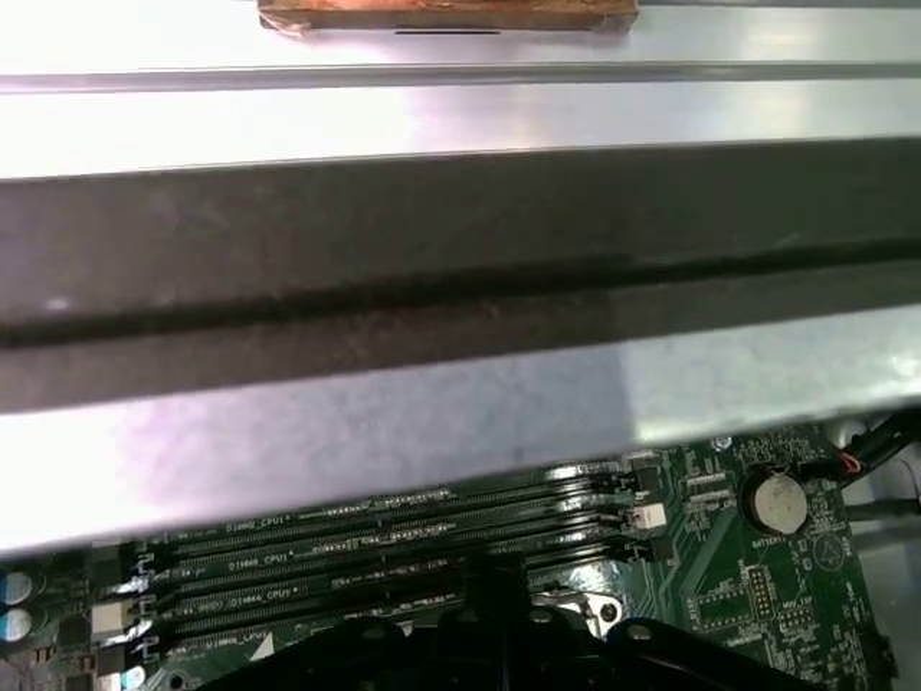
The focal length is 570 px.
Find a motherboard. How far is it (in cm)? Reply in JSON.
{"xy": [717, 539], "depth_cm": 19.2}
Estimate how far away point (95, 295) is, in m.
0.028
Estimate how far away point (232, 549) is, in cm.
16.4
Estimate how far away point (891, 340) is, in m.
0.038
